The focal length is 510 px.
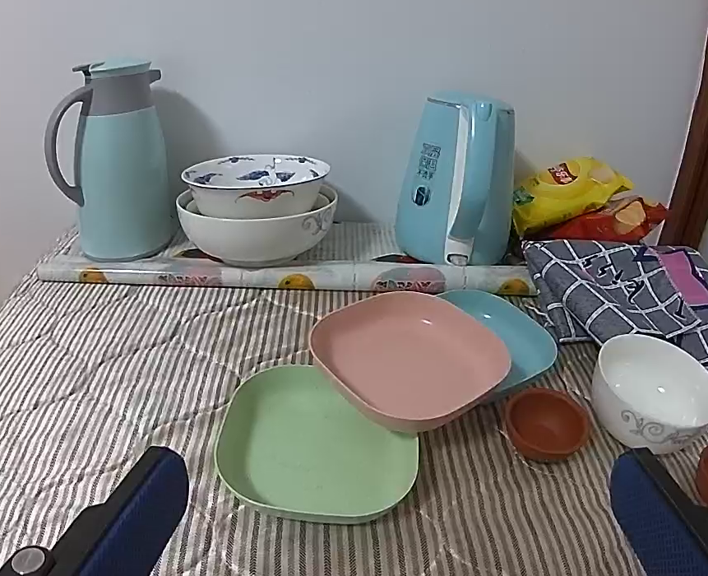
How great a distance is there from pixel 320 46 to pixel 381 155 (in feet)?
0.58

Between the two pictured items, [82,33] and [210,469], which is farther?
[82,33]

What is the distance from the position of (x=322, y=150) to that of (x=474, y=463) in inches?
18.72

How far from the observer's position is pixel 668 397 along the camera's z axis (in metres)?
0.39

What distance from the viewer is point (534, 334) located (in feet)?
1.55

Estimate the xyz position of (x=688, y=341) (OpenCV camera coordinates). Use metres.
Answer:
(0.381, 0.059, 0.484)

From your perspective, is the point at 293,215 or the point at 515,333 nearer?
the point at 515,333

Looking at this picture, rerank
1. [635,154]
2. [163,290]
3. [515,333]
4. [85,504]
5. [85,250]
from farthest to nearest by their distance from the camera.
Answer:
[635,154]
[85,250]
[163,290]
[515,333]
[85,504]

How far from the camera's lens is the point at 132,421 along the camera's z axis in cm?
38.2

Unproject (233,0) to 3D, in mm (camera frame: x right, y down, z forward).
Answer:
(-165, -374, 570)

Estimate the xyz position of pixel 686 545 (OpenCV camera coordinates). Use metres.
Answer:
(0.058, 0.046, 0.067)

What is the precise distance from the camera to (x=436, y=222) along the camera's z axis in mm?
582

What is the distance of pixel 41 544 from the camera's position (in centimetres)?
27.1

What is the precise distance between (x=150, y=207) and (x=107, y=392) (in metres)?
0.26

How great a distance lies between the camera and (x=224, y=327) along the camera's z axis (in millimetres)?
498

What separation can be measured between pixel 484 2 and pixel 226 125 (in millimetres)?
388

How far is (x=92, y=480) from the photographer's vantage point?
32.6 centimetres

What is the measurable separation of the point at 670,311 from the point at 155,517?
58.0 centimetres

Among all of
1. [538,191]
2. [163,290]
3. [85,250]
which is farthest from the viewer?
[538,191]

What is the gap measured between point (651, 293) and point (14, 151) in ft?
3.00

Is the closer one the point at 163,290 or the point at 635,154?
the point at 163,290

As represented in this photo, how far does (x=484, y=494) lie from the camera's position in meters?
0.34

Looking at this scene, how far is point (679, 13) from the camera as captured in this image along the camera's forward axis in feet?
1.90
